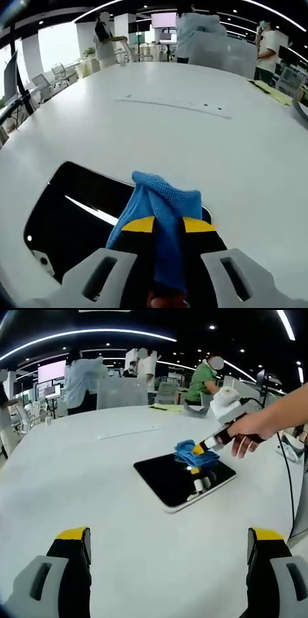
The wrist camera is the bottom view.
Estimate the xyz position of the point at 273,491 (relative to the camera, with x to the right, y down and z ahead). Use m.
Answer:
(0.321, 0.073, 0.270)

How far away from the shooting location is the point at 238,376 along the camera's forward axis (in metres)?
4.353

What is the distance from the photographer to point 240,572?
0.413 ft

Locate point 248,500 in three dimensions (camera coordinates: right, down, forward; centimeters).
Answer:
(20.7, 8.0, 25.0)

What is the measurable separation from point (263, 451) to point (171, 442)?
1.446ft

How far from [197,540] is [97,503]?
7.14 inches

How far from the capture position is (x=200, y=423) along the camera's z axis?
74.9 centimetres

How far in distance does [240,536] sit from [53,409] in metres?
3.587

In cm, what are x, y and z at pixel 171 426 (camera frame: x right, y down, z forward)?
(7.9, -17.7, 63.9)

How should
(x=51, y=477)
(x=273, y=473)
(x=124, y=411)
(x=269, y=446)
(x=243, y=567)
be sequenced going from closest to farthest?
(x=243, y=567), (x=51, y=477), (x=273, y=473), (x=269, y=446), (x=124, y=411)

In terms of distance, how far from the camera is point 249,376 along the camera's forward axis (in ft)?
13.214

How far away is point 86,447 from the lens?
0.423 metres

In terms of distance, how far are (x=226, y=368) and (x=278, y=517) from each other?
658.8 centimetres

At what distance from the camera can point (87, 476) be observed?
300 mm

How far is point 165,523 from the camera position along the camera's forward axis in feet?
0.690

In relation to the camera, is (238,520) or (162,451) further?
(162,451)

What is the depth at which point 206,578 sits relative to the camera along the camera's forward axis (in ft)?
0.423

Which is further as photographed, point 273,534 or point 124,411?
point 124,411

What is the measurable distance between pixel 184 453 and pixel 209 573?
0.299 m

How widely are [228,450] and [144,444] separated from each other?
301 mm

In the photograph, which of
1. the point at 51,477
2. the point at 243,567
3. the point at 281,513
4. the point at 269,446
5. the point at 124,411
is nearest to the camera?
the point at 243,567

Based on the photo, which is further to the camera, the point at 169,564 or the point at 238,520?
the point at 238,520

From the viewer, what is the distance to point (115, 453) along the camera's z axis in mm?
391
